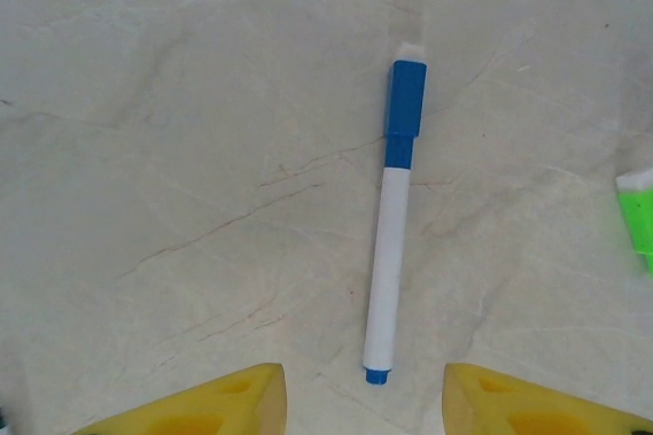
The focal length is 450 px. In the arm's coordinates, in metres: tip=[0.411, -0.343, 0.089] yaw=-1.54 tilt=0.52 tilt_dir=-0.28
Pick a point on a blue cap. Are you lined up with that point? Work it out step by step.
Blue cap: pixel (406, 83)
Where the gripper would land: (331, 327)
Error right in the image: about 0.024 m
Error up in the image: about 0.081 m
Image right, in the arm's axes = (cos(yaw), sin(yaw)) = (cos(-1.54), sin(-1.54)) = (0.031, -1.000)
Image up, in the arm's axes = (-sin(yaw), cos(yaw)) = (1.000, 0.031)
Move = error right * image right + error up * image up = 0.024 * (0.031, -1.000) + 0.081 * (1.000, 0.031) = (0.082, -0.021) m
New position = tip + move = (0.411, -0.343) + (0.082, -0.021) = (0.493, -0.364) m
Length of the move = sqrt(0.082^2 + (-0.021)^2) = 0.085 m
Lined up (within 0.02 m)? 0.085 >= 0.02, so no
